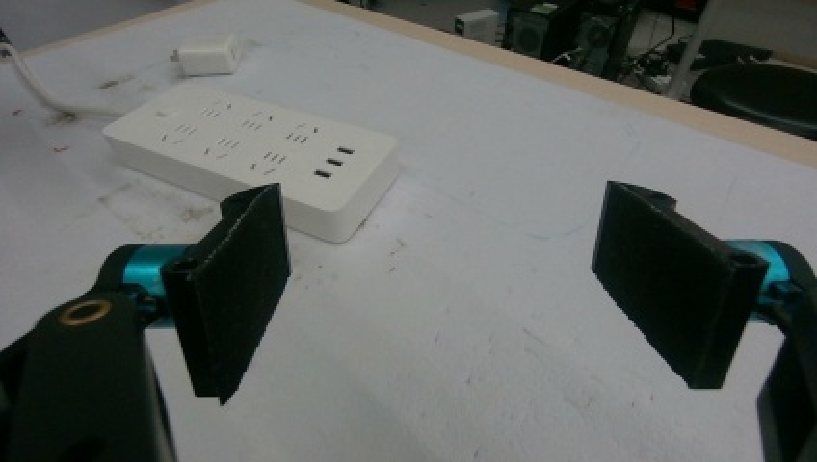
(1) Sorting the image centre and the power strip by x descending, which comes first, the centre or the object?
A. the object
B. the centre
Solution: B. the centre
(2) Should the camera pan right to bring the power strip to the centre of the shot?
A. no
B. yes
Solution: A. no
